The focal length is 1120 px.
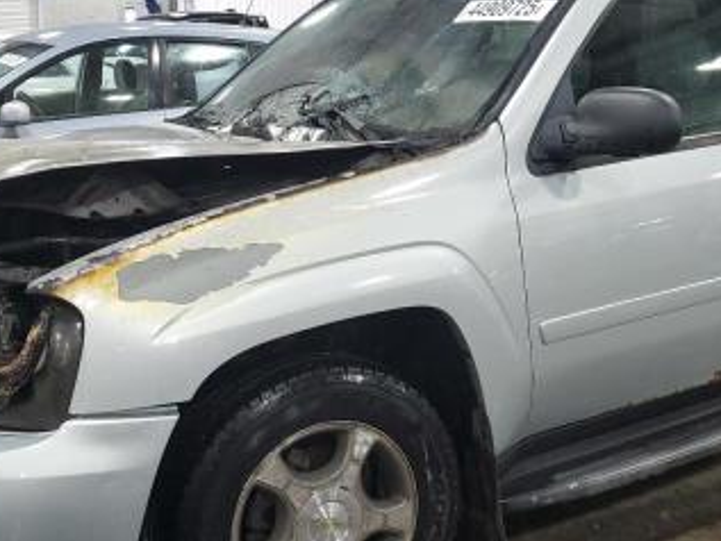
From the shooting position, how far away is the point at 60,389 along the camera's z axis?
2.35 m

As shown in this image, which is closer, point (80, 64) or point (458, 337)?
point (458, 337)

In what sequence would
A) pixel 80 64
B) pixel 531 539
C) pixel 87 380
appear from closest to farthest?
pixel 87 380 < pixel 531 539 < pixel 80 64

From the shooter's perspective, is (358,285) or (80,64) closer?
(358,285)

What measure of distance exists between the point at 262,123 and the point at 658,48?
47.4 inches

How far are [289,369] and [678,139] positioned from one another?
1168mm

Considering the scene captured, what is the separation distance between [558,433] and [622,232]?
585mm

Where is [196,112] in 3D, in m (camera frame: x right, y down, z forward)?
(-0.56, -0.54, 3.90)

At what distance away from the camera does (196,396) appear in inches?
99.0

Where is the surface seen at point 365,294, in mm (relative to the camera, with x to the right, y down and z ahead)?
(12, 55, 2564)

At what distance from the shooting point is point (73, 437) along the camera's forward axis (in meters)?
2.34

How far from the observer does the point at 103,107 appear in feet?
23.8

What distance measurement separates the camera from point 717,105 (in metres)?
3.24

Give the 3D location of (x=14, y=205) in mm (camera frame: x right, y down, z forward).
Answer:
(-848, -159, 2818)

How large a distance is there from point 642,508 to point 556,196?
4.31 feet

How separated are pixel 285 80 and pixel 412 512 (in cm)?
156

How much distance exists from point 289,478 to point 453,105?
108 centimetres

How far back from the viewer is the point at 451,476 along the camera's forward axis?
281 cm

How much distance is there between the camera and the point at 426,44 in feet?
10.8

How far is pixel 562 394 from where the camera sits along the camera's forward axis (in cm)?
299

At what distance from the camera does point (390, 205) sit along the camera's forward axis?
265 centimetres

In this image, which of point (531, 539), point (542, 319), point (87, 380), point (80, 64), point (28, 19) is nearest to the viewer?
point (87, 380)

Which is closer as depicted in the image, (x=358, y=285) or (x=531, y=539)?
(x=358, y=285)
